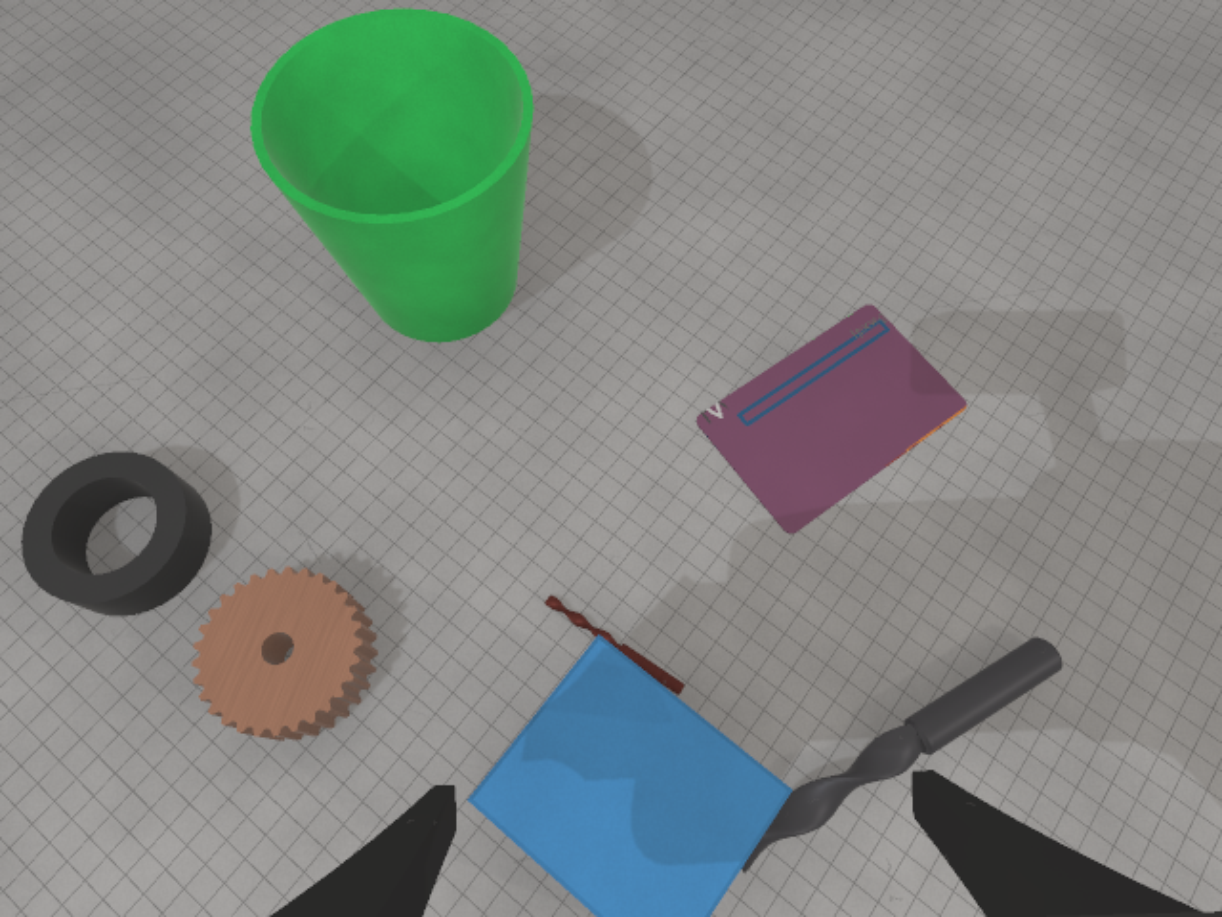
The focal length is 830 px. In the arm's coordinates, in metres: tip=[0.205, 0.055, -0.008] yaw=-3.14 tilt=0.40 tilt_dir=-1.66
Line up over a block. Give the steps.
Block: pixel (631, 793)
Where the gripper would land: (670, 798)
Error right in the picture ≈ -0.009 m
Error up in the picture ≈ 0.001 m
Picture right, in the arm's axes = (cos(yaw), sin(yaw)) = (cos(-3.14), sin(-3.14)) = (-1.000, -0.002)
Picture up, in the arm's axes = (-sin(yaw), cos(yaw)) = (0.002, -1.000)
Move = error right × picture right + error up × picture up = -0.009 × (-1.000, -0.002) + 0.001 × (0.002, -1.000) = (0.009, -0.001) m
Target = tip + move = (0.205, 0.055) + (0.009, -0.001) = (0.214, 0.054) m
Length of the move = √(0.009² + (-0.001)²) = 0.009 m
Lined up before moving (within 0.02 m)? 0.009 < 0.02, so yes
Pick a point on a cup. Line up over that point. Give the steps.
Cup: pixel (401, 151)
Where the gripper would land: (670, 798)
Error right in the picture ≈ -0.084 m
Error up in the picture ≈ 0.216 m
Picture right, in the arm's axes = (cos(yaw), sin(yaw)) = (cos(-3.14), sin(-3.14)) = (-1.000, -0.002)
Picture up, in the arm's axes = (-sin(yaw), cos(yaw)) = (0.002, -1.000)
Move = error right × picture right + error up × picture up = -0.084 × (-1.000, -0.002) + 0.216 × (0.002, -1.000) = (0.084, -0.216) m
Target = tip + move = (0.205, 0.055) + (0.084, -0.216) = (0.289, -0.161) m
Length of the move = √(0.084² + (-0.216)²) = 0.232 m
Lined up before moving (within 0.02 m)? 0.232 ≥ 0.02, so no
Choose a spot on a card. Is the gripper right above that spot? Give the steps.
Card: pixel (829, 417)
Where the gripper would land: (670, 798)
Error right in the picture ≈ 0.069 m
Error up in the picture ≈ 0.125 m
Picture right, in the arm's axes = (cos(yaw), sin(yaw)) = (cos(-3.14), sin(-3.14)) = (-1.000, -0.002)
Picture up, in the arm's axes = (-sin(yaw), cos(yaw)) = (0.002, -1.000)
Move = error right × picture right + error up × picture up = 0.069 × (-1.000, -0.002) + 0.125 × (0.002, -1.000) = (-0.069, -0.125) m
Target = tip + move = (0.205, 0.055) + (-0.069, -0.125) = (0.136, -0.070) m
Length of the move = √((-0.069)² + (-0.125)²) = 0.143 m
Lined up (within 0.02 m)? 0.143 ≥ 0.02, so no
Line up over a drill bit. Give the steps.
Drill bit: pixel (629, 650)
Where the gripper would land: (670, 798)
Error right in the picture ≈ -0.006 m
Error up in the picture ≈ 0.043 m
Picture right, in the arm's axes = (cos(yaw), sin(yaw)) = (cos(-3.14), sin(-3.14)) = (-1.000, -0.002)
Picture up, in the arm's axes = (-sin(yaw), cos(yaw)) = (0.002, -1.000)
Move = error right × picture right + error up × picture up = -0.006 × (-1.000, -0.002) + 0.043 × (0.002, -1.000) = (0.006, -0.043) m
Target = tip + move = (0.205, 0.055) + (0.006, -0.043) = (0.211, 0.012) m
Length of the move = √(0.006² + (-0.043)²) = 0.043 m
Lined up before moving (within 0.02 m)? 0.043 ≥ 0.02, so no
